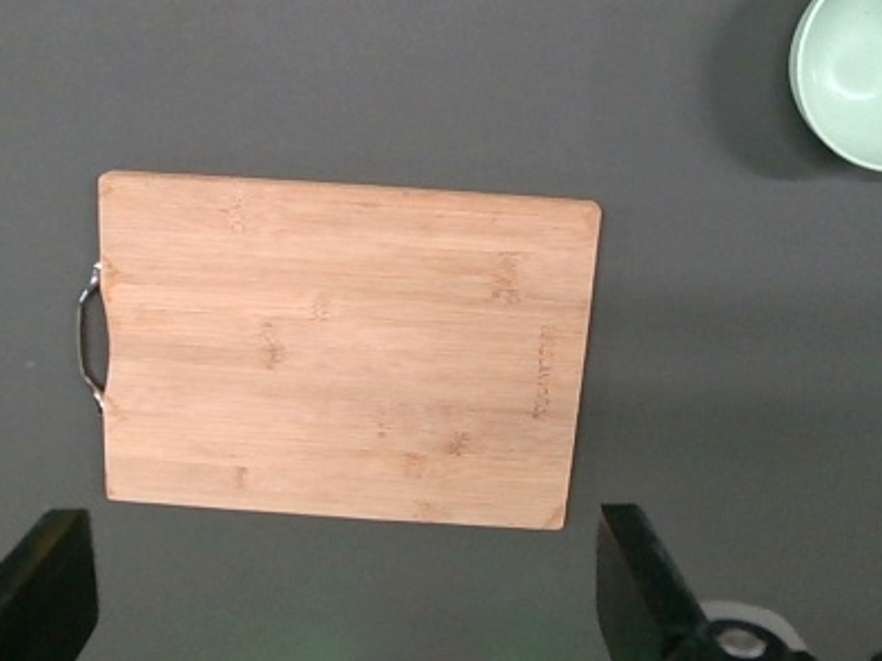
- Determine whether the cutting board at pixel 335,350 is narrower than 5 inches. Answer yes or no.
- no
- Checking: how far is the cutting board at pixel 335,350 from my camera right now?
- 60 centimeters
